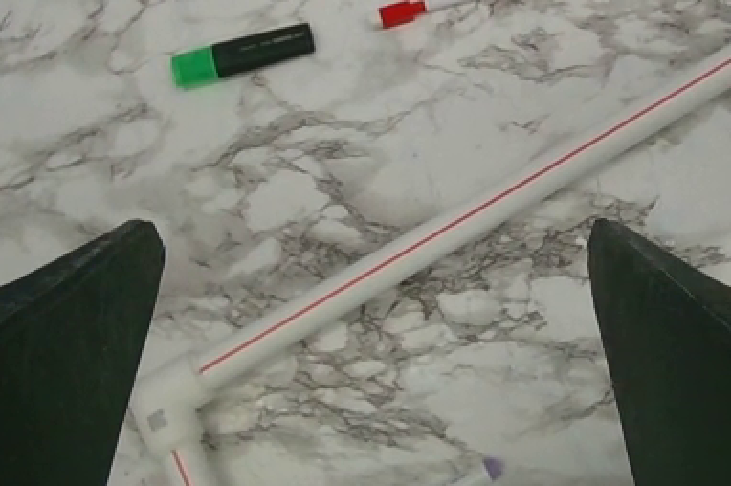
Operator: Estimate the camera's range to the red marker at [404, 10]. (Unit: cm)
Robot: ~54.5 centimetres
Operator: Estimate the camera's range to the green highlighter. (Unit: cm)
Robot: ~54.4 centimetres
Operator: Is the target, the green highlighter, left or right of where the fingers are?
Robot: left
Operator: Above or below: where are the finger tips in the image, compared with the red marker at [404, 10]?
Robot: below
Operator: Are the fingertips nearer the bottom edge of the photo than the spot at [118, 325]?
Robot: no
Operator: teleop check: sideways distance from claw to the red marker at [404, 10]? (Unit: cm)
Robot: right: 0.5 centimetres
